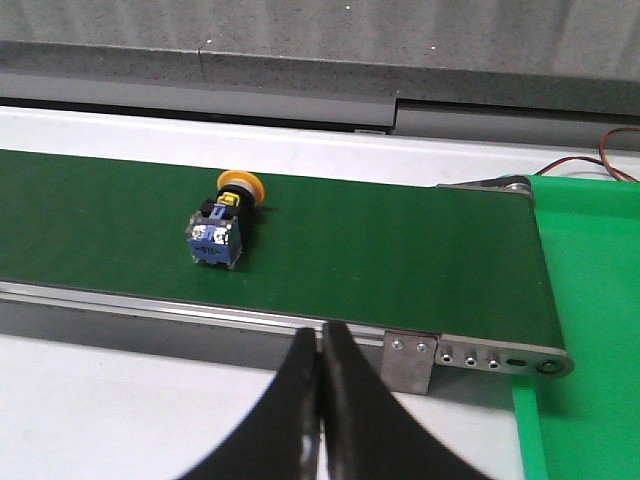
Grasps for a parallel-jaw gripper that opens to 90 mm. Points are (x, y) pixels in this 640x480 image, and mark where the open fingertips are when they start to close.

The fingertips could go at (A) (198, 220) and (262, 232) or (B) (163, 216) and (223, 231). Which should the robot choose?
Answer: A

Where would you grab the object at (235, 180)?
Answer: [[183, 216], [279, 237]]

